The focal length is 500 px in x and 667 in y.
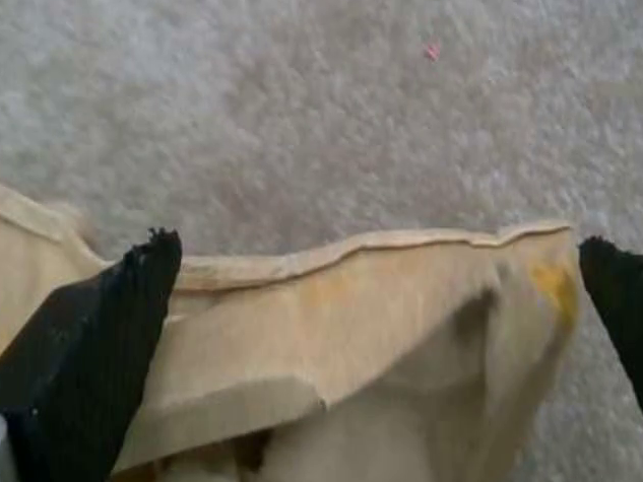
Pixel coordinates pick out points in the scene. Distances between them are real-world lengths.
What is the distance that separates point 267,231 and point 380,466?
0.278ft

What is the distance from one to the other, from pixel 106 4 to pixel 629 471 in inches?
10.92

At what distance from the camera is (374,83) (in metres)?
0.235

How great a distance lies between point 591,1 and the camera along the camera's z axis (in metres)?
0.266

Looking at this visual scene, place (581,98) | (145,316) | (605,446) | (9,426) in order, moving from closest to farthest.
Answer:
(9,426)
(145,316)
(605,446)
(581,98)

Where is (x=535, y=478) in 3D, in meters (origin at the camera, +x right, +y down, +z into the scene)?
(0.067, 0.056, 0.150)

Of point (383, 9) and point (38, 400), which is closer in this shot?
point (38, 400)

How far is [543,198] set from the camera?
0.200 m

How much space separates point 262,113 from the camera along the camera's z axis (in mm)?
225

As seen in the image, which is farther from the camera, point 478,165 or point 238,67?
point 238,67

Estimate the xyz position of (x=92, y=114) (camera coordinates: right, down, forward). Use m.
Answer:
(-0.101, -0.042, 0.223)

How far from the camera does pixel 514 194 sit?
20.0 centimetres

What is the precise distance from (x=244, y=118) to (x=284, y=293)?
0.382 feet

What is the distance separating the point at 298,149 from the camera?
214mm

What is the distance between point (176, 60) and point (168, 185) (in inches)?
2.39

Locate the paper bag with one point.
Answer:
(312,373)

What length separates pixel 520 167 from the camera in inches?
8.19

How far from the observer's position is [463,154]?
8.33 inches
